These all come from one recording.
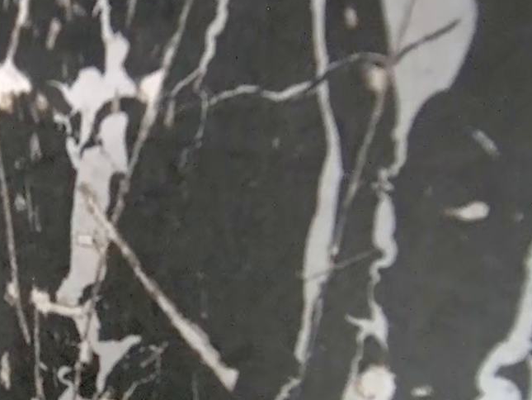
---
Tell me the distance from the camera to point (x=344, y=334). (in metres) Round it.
It's roughly 0.10 m from the lens.
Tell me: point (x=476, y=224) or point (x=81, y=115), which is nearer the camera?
Point (x=81, y=115).
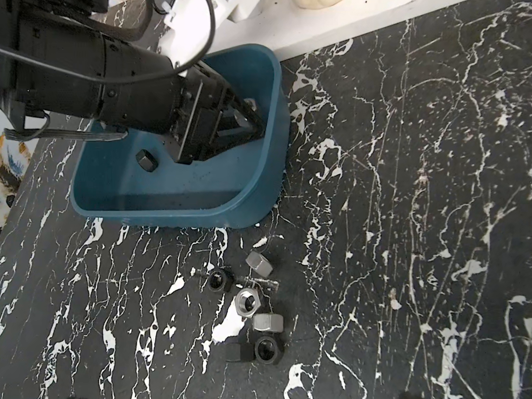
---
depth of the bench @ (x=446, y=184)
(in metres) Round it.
About 0.26 m from the camera.
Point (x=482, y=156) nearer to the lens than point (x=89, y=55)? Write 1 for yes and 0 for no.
0
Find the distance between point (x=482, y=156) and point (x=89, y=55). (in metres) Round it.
About 0.29 m apart.
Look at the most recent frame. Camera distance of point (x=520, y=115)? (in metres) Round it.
Looks like 0.26 m.
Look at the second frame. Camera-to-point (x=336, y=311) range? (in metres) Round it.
About 0.25 m from the camera.
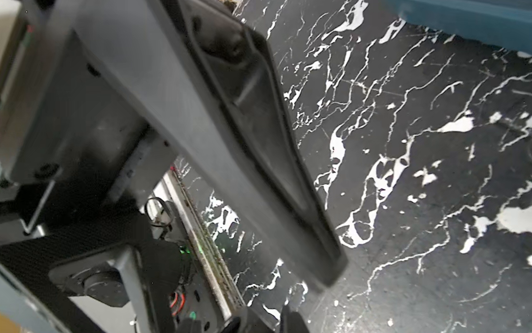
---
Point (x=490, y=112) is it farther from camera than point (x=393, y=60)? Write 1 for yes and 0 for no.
0
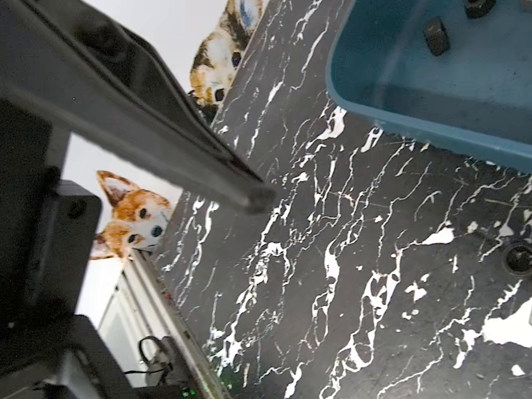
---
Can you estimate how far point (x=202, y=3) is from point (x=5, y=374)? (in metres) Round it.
Straight line: 0.56 m.
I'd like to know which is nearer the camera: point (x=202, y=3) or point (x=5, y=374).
point (x=5, y=374)
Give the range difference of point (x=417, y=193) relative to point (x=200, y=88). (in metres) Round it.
Just about -0.34 m.
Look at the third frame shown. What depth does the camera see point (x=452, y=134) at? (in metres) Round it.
I'd estimate 0.25 m.
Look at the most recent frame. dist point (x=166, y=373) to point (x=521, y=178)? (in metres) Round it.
Looks like 0.43 m.
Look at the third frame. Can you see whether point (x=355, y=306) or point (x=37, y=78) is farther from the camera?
The farther one is point (x=355, y=306).
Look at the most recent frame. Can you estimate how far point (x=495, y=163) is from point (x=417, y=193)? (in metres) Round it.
About 0.06 m, straight-line.
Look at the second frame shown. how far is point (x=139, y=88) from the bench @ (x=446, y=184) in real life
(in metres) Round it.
0.25 m or so.
